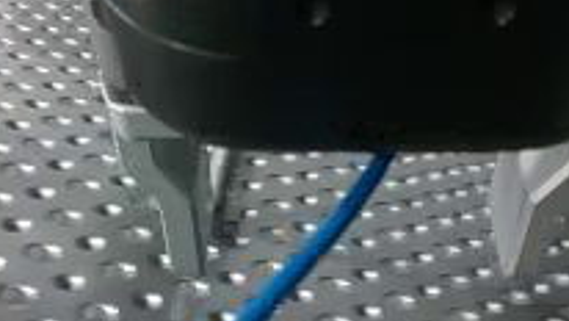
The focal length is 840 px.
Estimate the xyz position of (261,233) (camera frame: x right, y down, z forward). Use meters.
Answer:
(-0.007, 0.023, 0.259)

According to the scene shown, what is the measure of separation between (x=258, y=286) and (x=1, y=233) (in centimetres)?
7.0

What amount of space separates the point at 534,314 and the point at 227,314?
102 millimetres

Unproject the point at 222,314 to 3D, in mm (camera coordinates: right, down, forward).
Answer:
(-16, 40, 215)

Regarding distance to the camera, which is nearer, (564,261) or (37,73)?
(564,261)

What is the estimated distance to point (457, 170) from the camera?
0.347 meters

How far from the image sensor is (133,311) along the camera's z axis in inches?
8.12

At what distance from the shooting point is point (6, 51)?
33.6 centimetres

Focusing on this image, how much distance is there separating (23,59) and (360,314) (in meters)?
0.177

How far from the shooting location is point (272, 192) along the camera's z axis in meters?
0.285

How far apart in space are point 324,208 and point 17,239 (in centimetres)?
10.4

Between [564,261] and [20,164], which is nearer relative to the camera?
[20,164]

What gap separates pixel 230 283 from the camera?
0.234 m

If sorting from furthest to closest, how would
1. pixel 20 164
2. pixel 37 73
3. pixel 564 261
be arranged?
1. pixel 37 73
2. pixel 564 261
3. pixel 20 164

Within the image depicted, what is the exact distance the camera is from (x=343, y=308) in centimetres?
23.2

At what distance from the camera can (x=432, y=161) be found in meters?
0.348

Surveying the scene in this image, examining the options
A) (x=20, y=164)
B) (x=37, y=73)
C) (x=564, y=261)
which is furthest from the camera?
(x=37, y=73)

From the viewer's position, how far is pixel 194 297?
0.218m

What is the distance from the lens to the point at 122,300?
209 millimetres

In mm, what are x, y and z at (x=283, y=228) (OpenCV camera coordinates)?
(0, 21, 264)

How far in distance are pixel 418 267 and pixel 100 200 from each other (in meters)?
0.101
